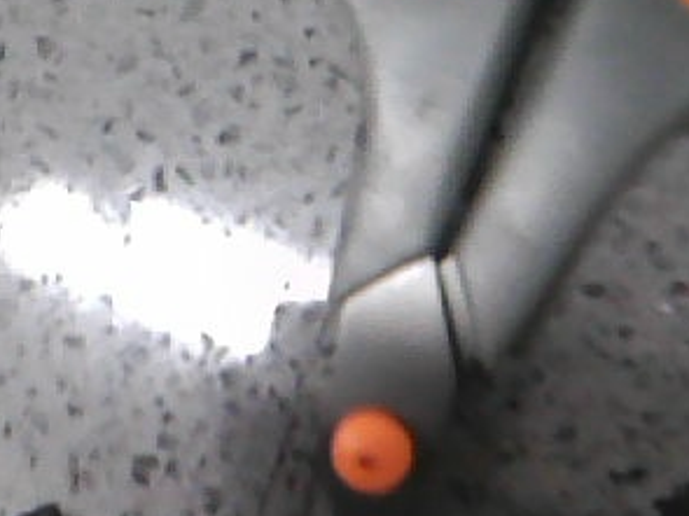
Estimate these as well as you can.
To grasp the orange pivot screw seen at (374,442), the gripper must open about 0.010 metres.
